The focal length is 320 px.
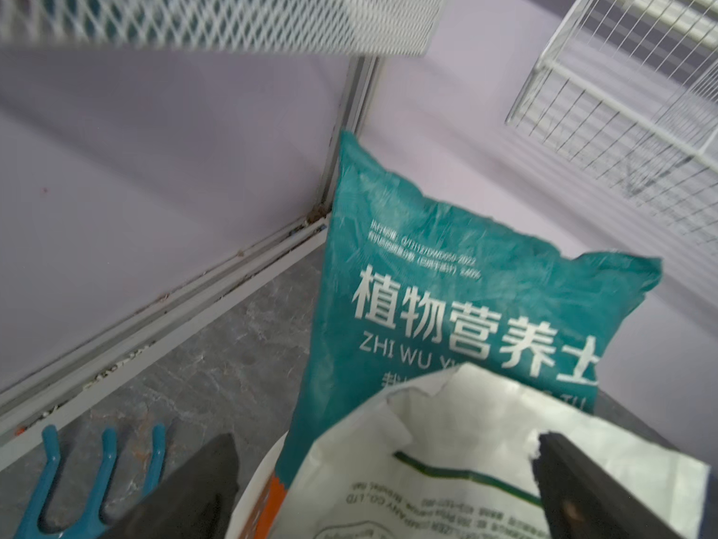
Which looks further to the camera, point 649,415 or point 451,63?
point 649,415

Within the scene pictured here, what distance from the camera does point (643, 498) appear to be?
0.418 feet

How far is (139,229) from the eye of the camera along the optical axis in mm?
324

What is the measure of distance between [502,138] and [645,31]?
15.9cm

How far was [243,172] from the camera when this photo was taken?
39.7 cm

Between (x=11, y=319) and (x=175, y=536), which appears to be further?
(x=11, y=319)

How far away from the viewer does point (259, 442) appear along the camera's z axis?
29.0cm

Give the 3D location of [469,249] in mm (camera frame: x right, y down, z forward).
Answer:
(65, -11, 180)

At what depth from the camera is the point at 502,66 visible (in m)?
0.378

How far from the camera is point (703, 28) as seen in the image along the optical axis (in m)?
0.250

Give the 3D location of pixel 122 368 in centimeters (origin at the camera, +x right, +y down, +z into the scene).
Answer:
(-21.7, 8.6, 31.2)

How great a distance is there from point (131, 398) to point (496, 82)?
498mm

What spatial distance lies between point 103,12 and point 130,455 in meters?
0.288

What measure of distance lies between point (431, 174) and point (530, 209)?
15.0 centimetres

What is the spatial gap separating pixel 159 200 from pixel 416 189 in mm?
261

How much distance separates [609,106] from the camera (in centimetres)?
19.9

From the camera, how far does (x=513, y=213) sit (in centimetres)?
43.6

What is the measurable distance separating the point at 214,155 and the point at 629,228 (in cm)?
49.6

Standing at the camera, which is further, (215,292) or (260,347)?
(215,292)

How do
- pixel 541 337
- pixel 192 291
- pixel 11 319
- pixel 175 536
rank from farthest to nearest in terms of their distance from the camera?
1. pixel 192 291
2. pixel 11 319
3. pixel 541 337
4. pixel 175 536

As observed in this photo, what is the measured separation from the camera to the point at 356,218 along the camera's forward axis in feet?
0.606

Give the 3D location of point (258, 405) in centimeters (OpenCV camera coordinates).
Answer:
(-9.3, 12.1, 30.9)

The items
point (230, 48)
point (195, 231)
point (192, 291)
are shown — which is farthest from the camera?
point (192, 291)
